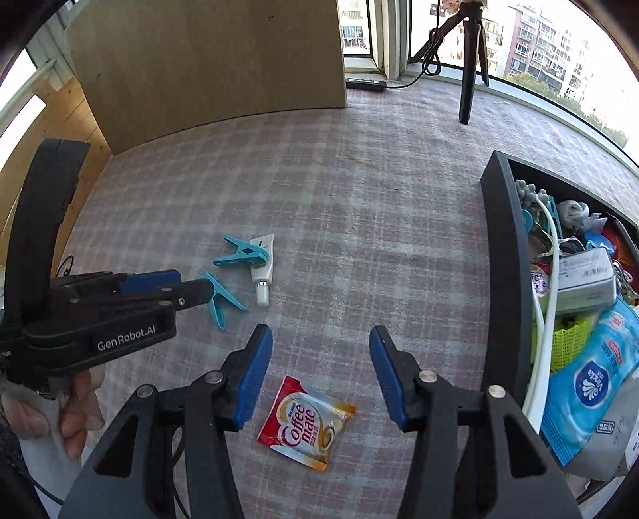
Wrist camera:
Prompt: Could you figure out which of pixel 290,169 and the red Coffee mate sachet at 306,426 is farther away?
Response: pixel 290,169

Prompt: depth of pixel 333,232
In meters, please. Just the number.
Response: 0.21

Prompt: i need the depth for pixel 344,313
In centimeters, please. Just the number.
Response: 19

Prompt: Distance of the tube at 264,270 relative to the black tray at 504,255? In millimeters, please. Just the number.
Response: 196

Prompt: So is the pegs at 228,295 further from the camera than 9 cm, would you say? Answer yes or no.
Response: yes

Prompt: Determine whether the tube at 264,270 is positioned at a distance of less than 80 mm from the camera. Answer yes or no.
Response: no

